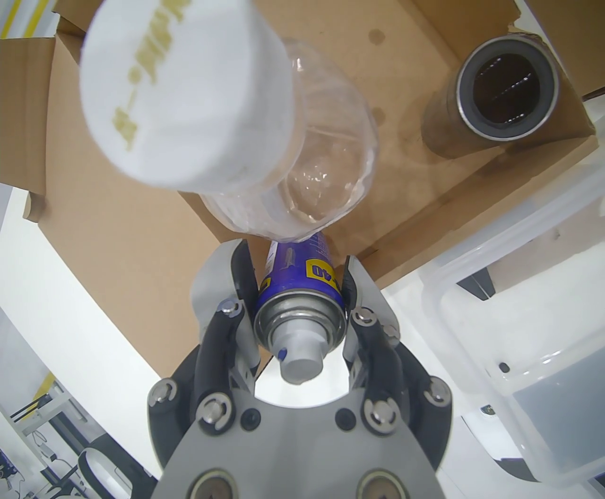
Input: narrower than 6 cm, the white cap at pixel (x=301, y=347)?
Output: Yes
